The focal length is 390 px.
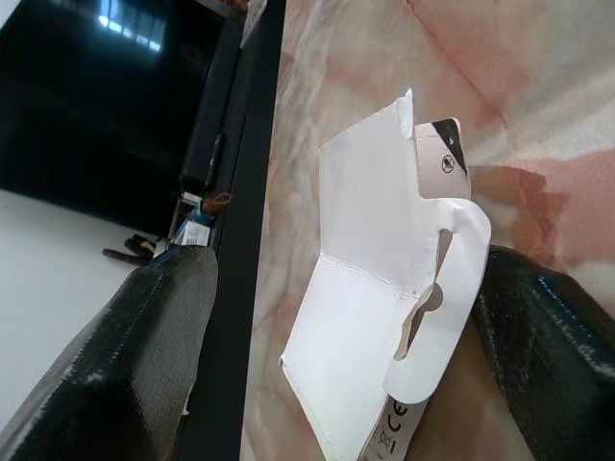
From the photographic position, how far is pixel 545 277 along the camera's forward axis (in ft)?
0.238

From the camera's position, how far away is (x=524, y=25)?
0.129 m

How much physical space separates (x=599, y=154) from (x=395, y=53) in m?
0.136

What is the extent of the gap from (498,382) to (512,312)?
0.060 feet

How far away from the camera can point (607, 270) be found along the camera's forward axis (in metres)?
0.086

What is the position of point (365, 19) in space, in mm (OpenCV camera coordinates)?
(38, -139, 255)

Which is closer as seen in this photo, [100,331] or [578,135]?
[100,331]

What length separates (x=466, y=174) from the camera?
103 mm

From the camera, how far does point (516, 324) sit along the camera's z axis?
74 mm

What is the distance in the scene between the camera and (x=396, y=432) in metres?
0.109

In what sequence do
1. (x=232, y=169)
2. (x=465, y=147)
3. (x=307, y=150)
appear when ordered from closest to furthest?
(x=465, y=147)
(x=307, y=150)
(x=232, y=169)

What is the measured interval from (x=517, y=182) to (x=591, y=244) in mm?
29

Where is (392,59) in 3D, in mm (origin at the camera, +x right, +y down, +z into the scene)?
(45, -92, 207)

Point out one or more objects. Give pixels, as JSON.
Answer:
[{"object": "white card packaging", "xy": [384, 318]}]

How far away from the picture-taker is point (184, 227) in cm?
97.2

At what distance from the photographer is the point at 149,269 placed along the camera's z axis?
0.076 metres

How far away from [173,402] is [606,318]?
0.076m

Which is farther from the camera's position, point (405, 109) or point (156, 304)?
point (405, 109)
